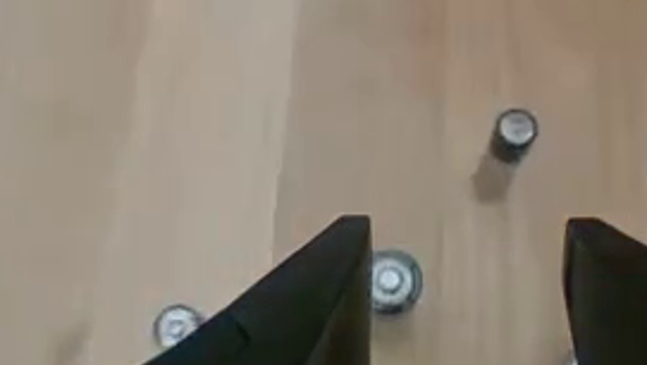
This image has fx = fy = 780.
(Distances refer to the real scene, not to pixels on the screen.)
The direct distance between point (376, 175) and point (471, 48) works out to 5 cm.
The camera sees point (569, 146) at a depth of 22 cm.
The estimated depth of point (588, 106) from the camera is 23 cm.
